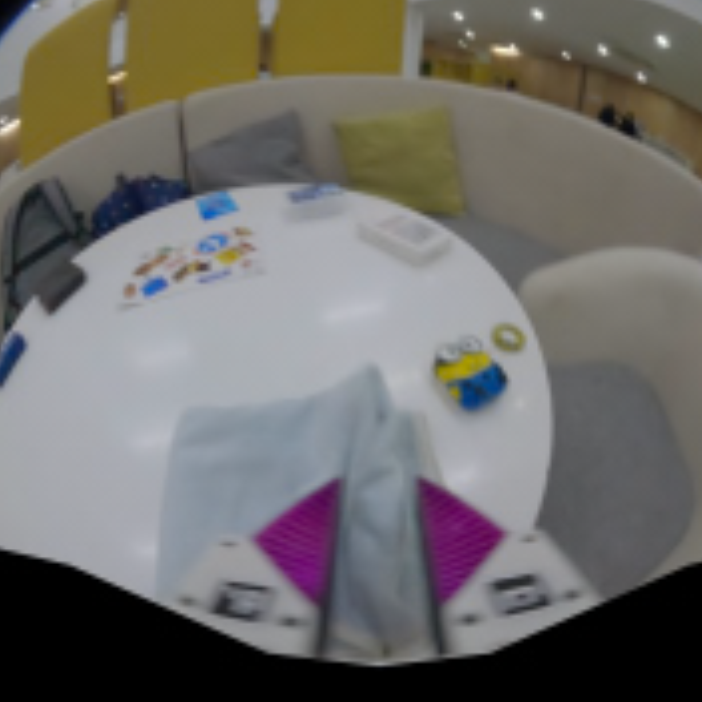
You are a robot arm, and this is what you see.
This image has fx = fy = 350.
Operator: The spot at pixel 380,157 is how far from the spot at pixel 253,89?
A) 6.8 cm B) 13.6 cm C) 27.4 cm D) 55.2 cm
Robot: D
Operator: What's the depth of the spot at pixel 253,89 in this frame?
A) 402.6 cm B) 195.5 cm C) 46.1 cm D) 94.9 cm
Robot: D
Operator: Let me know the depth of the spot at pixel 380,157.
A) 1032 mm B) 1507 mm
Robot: A
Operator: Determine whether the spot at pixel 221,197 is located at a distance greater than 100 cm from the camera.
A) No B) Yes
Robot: A
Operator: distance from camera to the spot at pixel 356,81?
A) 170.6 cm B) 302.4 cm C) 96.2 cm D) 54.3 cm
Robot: C
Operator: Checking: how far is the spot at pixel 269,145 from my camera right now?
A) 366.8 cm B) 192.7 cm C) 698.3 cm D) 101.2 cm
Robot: D
